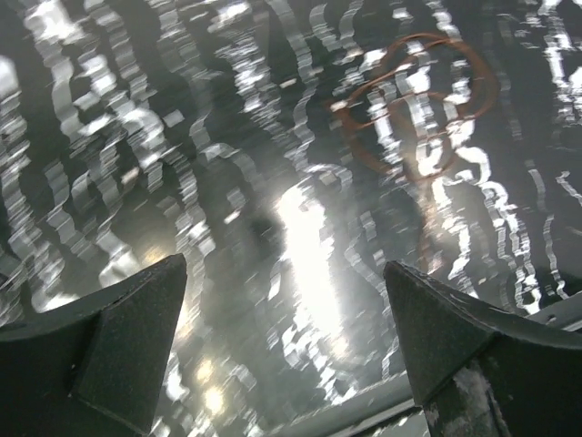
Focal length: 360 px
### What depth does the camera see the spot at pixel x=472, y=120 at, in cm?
About 33.6 centimetres.

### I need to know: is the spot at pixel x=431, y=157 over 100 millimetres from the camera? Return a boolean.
True

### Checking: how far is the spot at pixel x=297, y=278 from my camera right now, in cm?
About 31.8 centimetres.

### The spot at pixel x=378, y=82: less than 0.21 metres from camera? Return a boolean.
False

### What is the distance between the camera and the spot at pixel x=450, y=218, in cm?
About 33.7 centimetres.

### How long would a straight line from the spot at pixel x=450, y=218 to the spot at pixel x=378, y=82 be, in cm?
About 14.4 centimetres.

